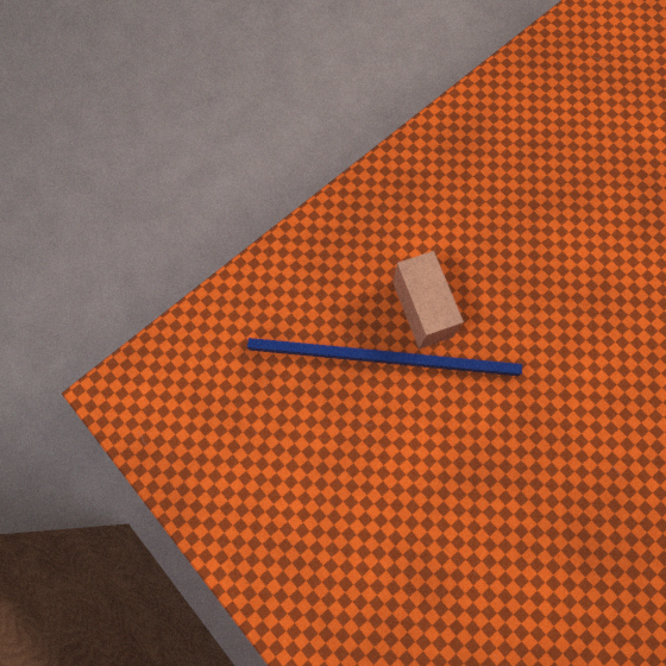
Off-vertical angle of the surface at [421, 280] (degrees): 90 deg
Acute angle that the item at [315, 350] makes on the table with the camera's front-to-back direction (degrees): 82 deg
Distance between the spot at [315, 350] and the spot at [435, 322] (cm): 11.0 cm
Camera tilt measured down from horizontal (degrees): 75 deg
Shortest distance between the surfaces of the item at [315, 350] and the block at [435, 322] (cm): 0.7 cm
